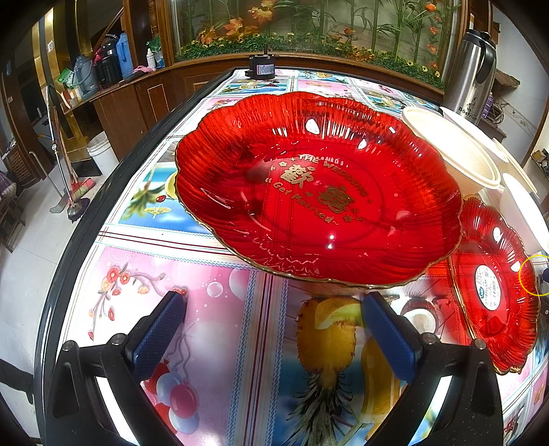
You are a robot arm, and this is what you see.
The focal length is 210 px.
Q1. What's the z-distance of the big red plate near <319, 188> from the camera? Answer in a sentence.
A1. The big red plate near <319, 188> has a depth from the camera of 168 millimetres.

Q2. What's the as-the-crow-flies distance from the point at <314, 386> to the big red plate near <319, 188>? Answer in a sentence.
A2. The distance of the point at <314, 386> from the big red plate near <319, 188> is about 142 millimetres.

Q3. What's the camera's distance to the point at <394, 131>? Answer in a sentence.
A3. In this image, the depth of the point at <394, 131> is roughly 159 millimetres.

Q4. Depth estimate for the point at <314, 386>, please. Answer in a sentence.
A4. In camera coordinates, the point at <314, 386> has a depth of 86 millimetres.

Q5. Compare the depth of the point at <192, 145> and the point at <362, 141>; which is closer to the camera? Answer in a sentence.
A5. In the comparison between the point at <192, 145> and the point at <362, 141>, the closer to the camera is the point at <192, 145>.

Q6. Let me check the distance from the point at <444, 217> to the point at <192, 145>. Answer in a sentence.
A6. The point at <444, 217> and the point at <192, 145> sit about 188 millimetres from each other.

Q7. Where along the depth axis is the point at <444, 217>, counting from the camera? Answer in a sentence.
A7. The point at <444, 217> sits 112 millimetres from the camera.

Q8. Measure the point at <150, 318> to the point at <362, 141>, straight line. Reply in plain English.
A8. Straight-line distance, the point at <150, 318> to the point at <362, 141>: 221 millimetres.

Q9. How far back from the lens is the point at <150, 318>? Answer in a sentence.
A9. The camera sees the point at <150, 318> at a depth of 79 millimetres.

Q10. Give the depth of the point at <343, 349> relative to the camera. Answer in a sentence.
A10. The point at <343, 349> sits 98 millimetres from the camera.

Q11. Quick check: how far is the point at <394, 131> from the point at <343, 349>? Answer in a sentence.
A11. The vector from the point at <394, 131> to the point at <343, 349> has a length of 187 millimetres.

